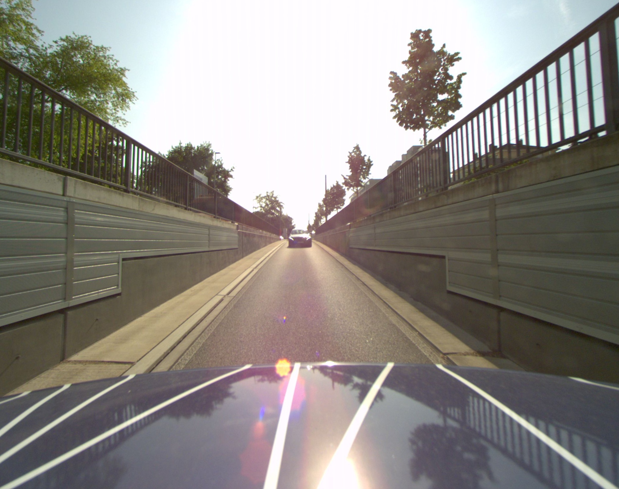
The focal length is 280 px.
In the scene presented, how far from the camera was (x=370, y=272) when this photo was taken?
8648 mm

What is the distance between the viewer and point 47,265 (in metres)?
2.84

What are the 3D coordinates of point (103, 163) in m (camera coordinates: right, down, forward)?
(-3.11, -1.21, 3.93)

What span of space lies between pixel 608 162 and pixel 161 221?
6.00m

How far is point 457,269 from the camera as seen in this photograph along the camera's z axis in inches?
152

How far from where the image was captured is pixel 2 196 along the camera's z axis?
2395mm

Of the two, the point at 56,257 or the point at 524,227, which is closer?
the point at 524,227

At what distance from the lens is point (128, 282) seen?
424 centimetres

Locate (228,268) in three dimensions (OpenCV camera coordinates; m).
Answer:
(-3.08, 0.87, 10.29)

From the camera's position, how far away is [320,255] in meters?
15.8

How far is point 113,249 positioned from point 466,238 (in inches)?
191

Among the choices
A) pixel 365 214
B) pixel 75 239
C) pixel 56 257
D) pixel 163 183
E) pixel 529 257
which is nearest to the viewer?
pixel 529 257

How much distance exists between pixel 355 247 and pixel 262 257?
224 inches

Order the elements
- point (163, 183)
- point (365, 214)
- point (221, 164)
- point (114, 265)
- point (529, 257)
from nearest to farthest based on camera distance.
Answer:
point (529, 257)
point (114, 265)
point (163, 183)
point (365, 214)
point (221, 164)

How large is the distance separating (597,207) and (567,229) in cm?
28

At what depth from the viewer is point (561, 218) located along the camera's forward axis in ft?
7.79

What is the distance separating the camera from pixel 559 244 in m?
2.40

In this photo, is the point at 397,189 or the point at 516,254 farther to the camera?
the point at 397,189

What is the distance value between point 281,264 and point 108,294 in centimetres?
824

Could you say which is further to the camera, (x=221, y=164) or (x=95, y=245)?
(x=221, y=164)

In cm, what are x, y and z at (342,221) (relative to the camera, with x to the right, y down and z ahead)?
(180, -132, 1541)

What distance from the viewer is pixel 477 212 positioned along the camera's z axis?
3.50 meters

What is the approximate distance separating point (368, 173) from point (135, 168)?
14.8 metres
